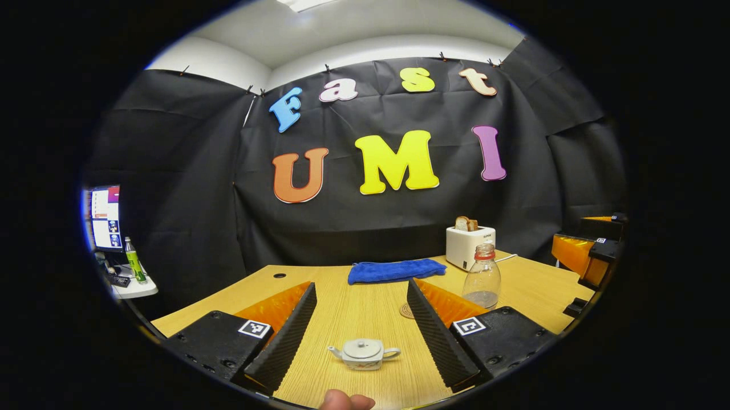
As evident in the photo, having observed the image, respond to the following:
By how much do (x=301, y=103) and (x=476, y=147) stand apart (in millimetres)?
1011

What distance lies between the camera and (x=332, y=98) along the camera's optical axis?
2.776 feet

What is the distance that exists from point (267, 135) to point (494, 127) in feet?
4.137

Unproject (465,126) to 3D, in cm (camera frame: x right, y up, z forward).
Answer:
(49.9, 46.4, 70.6)

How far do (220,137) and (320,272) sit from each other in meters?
0.972

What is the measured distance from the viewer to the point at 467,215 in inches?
26.81

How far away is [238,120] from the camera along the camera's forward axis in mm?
814

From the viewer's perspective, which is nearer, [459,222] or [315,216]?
[459,222]

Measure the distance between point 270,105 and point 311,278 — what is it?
1203mm

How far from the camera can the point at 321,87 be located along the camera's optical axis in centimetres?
89.0

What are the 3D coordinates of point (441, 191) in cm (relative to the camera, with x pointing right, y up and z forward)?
(31.8, 8.5, 69.4)

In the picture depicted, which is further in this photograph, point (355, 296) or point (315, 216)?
point (315, 216)

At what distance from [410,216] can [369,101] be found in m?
0.705

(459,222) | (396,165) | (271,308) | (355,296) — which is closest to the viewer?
(271,308)

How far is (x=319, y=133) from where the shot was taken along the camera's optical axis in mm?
839

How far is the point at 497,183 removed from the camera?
0.646 metres

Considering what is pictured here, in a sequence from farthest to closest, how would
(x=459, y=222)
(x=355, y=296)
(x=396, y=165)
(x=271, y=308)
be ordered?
(x=396, y=165) → (x=459, y=222) → (x=355, y=296) → (x=271, y=308)

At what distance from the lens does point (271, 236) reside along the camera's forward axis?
79.0 centimetres

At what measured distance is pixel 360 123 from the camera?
2.630 ft

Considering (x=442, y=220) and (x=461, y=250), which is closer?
(x=461, y=250)

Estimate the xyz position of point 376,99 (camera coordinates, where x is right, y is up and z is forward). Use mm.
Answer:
(65, 662, 808)

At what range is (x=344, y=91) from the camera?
33.09 inches

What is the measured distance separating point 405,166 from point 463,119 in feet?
1.493
